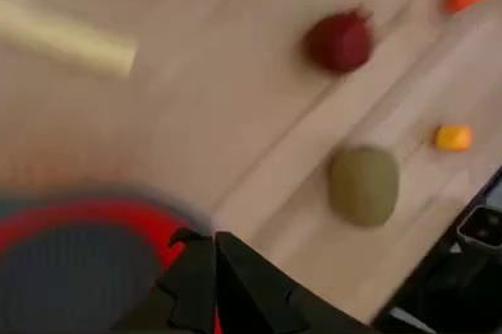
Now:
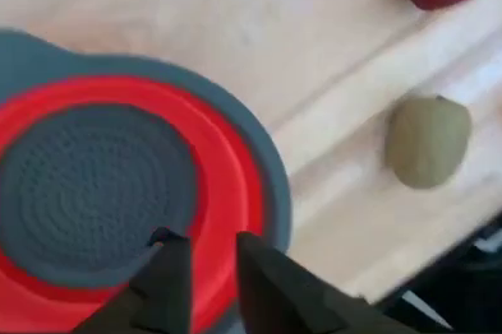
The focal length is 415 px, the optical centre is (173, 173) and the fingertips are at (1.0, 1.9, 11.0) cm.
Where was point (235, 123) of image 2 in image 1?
[180, 212]
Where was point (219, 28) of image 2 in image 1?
[155, 122]
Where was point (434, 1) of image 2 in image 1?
[338, 71]
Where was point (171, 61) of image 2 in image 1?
[117, 164]
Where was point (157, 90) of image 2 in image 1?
[104, 203]
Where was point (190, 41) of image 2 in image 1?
[132, 139]
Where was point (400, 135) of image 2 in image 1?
[339, 183]
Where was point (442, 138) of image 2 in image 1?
[376, 180]
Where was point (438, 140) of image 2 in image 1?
[373, 183]
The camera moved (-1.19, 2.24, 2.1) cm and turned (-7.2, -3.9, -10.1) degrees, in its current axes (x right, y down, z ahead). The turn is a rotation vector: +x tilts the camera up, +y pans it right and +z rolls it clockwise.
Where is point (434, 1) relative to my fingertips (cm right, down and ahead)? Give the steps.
Match in image 1: (338, 71)
Lens distortion: small
Corrected for the turn = (338, 71) rotated by (7.2, 3.9, 10.1) degrees = (400, 45)
Shift in y = 45 - 1 = 44 px
Pixels from centre = 45 - 173 = -128 px
Depth = (focal length * move down - pixels from centre * move ahead) / shift = (415 * 2.24 - (-128) * 2.1) / 44 = (929.6 - (-268.8)) / 44 = 1198.4 / 44 = 27.2 cm
Right of the camera ~ 17.4 cm
Down from the camera ~ -11.5 cm
Offset = (right, down, depth) - fingertips = (17.4, -11.5, 27.2) - (1.0, 1.9, 11.0) = (16.4, -13.4, 16.2) cm
Would the fingertips close on that exact spot? no
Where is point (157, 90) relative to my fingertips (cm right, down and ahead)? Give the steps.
Match in image 1: (104, 203)
Lens distortion: small
Corrected for the turn = (104, 203) rotated by (7.2, 3.9, 10.1) degrees = (133, 141)
Shift in y = 141 - 90 = 51 px
Pixels from centre = 141 - 173 = -32 px
Depth = (focal length * move down - pixels from centre * move ahead) / shift = (415 * 2.24 - (-32) * 2.1) / 51 = (929.6 - (-67.2)) / 51 = 996.8 / 51 = 19.5 cm
Right of the camera = (x - centre x) * depth / focal length = (157 - 173) * 19.5 / 415 = -0.8 cm
Down from the camera = (y - centre y) * depth / focal length = (90 - 173) * 19.5 / 415 = -3.9 cm
Offset = (right, down, depth) - fingertips = (-0.8, -3.9, 19.5) - (1.0, 1.9, 11.0) = (-1.8, -5.8, 8.5) cm
Would the fingertips close on that exact spot? no
